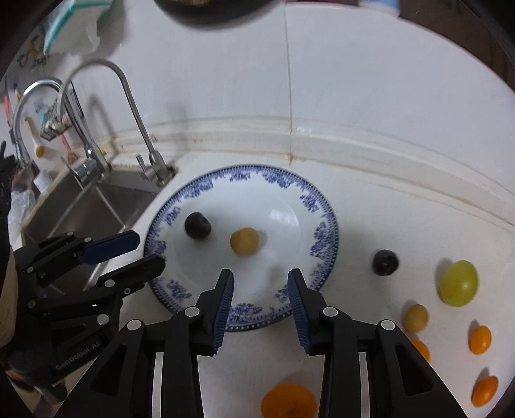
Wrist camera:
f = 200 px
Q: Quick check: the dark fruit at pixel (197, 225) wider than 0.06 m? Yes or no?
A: No.
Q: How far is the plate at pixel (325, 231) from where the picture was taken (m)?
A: Depth: 0.20 m.
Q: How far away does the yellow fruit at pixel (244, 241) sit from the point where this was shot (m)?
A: Approximately 0.19 m.
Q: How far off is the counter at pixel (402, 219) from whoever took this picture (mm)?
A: Estimated at 212 mm.
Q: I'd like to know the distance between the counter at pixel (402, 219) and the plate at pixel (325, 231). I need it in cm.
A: approx 12 cm
